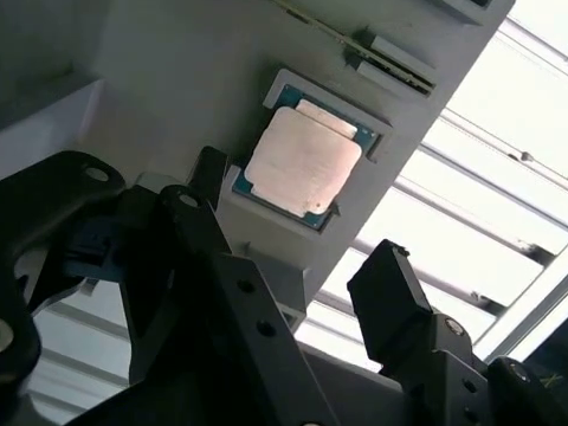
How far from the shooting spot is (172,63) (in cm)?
20.6

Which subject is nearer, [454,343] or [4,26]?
[454,343]

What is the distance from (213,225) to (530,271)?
0.223 m

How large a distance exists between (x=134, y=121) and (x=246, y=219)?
0.071m

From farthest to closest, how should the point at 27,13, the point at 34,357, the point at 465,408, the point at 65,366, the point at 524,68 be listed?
the point at 65,366, the point at 524,68, the point at 27,13, the point at 465,408, the point at 34,357

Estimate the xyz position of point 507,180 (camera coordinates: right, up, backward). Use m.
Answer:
(0.113, 0.016, -0.240)

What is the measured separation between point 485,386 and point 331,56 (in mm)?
154

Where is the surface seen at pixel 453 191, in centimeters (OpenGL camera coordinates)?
(8.6, 1.1, -24.2)

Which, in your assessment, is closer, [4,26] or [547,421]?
[547,421]

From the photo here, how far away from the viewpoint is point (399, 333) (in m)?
0.124

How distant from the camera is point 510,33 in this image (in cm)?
21.1

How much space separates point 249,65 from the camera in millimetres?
207

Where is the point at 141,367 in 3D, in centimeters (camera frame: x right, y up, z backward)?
(-2.9, -3.2, -9.4)

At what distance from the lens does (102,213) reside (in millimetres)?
100

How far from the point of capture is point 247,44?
8.02 inches

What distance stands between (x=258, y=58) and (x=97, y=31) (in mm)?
69

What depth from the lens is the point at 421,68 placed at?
19.3 centimetres

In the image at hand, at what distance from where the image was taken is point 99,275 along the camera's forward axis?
0.099 m

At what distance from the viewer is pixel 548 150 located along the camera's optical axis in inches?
9.24

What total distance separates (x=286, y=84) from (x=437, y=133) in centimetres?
7.9

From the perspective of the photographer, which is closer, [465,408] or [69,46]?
[465,408]

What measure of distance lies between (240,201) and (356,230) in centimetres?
6.4

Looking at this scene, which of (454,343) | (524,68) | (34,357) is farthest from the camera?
(524,68)
